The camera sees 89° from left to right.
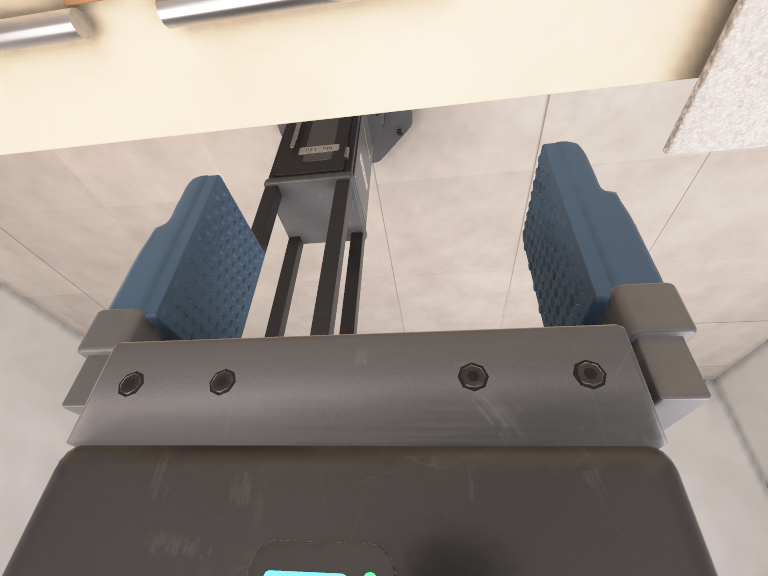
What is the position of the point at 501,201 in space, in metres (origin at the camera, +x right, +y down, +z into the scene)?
(0.401, -0.295, 1.324)

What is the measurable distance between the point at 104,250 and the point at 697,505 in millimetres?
3117

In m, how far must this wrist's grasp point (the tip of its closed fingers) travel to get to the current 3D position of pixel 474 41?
0.207

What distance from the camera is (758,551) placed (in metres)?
1.895

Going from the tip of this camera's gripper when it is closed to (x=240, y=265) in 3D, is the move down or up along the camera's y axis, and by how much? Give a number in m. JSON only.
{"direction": "down", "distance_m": 0.019}

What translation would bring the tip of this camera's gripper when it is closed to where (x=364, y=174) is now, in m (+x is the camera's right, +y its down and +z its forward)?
(-0.042, -0.220, 0.715)

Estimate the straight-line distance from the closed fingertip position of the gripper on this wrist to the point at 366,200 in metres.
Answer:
0.746

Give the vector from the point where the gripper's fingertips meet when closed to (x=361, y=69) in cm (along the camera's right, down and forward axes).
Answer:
(-1.6, -13.3, 15.4)

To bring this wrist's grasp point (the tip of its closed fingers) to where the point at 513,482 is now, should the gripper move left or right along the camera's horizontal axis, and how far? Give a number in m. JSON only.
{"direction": "right", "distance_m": 0.018}

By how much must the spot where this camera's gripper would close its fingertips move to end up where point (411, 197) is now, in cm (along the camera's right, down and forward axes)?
(9.5, -28.2, 119.5)

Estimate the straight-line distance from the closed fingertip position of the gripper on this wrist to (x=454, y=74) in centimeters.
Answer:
20.8

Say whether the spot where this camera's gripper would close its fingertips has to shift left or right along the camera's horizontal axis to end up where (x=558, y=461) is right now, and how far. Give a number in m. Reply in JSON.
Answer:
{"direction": "right", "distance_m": 0.025}

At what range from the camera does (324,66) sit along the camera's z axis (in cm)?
28.2

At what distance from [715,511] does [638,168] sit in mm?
1964

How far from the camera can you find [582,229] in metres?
0.087

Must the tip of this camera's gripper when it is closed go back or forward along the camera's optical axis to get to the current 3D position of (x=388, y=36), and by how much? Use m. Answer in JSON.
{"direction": "forward", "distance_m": 0.136}

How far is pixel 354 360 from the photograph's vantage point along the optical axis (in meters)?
0.067

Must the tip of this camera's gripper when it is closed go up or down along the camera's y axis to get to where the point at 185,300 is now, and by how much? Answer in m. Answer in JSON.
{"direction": "down", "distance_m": 0.030}

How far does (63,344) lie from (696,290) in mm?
3150

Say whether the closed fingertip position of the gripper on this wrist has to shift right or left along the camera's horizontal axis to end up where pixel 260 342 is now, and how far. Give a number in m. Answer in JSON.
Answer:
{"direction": "left", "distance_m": 0.022}
